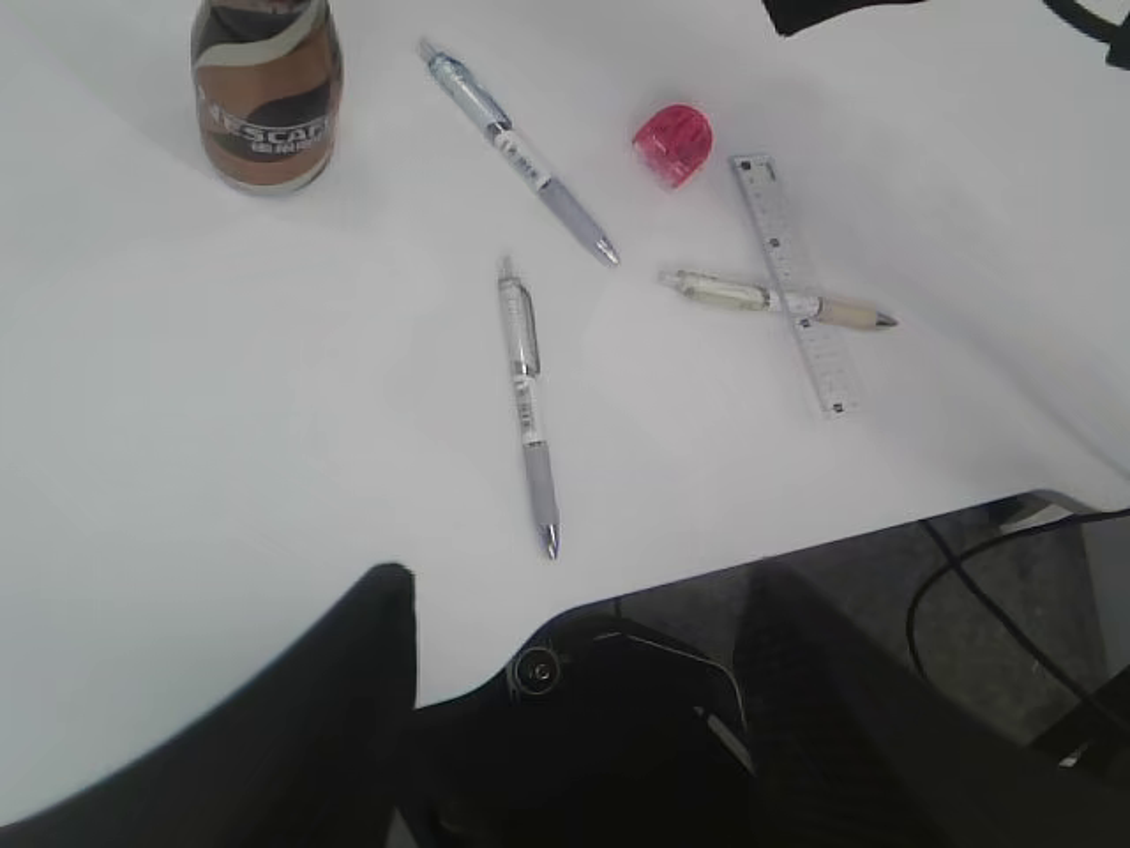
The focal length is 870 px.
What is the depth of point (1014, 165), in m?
0.57
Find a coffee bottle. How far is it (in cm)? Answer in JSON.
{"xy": [265, 53], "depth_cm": 30.8}
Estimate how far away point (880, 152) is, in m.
0.54
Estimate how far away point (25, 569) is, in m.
0.34
